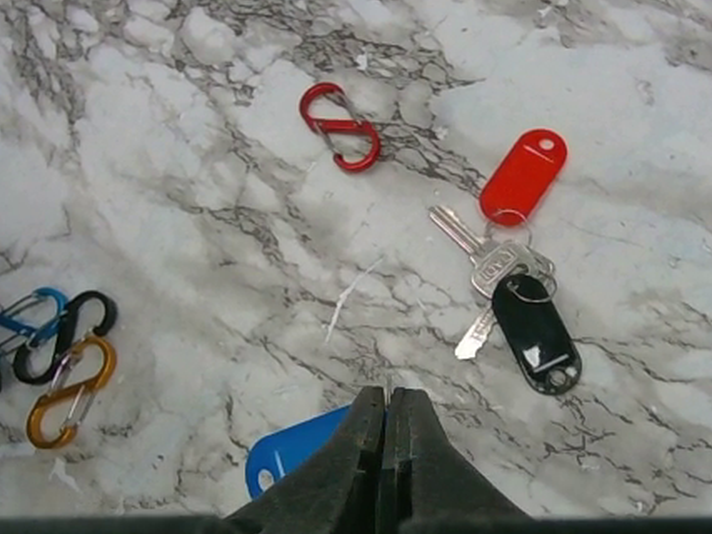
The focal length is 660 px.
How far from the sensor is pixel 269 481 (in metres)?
0.165

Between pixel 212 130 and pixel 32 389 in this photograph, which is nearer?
pixel 32 389

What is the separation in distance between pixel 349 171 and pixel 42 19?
206 millimetres

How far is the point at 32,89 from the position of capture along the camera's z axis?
36.1 cm

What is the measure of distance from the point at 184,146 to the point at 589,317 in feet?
0.663

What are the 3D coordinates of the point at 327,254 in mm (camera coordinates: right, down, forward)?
(-12, -5, 284)

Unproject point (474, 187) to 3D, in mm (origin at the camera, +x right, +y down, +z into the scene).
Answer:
(50, -33, 277)

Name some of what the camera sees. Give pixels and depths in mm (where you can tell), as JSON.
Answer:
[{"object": "blue-headed key", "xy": [294, 453]}, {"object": "red-headed key", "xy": [522, 177], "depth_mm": 268}, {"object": "black-headed key", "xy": [536, 332], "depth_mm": 243}]

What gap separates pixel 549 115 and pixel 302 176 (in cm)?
11.1

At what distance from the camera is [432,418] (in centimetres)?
11.9

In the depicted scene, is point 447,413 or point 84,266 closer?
point 447,413

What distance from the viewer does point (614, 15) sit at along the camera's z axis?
0.950 feet

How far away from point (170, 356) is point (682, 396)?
20.6 cm

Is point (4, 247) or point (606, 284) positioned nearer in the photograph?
point (606, 284)

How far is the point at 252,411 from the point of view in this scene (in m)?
0.267

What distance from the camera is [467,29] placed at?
0.306m

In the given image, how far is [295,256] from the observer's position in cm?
28.7

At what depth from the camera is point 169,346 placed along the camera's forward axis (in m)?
0.288
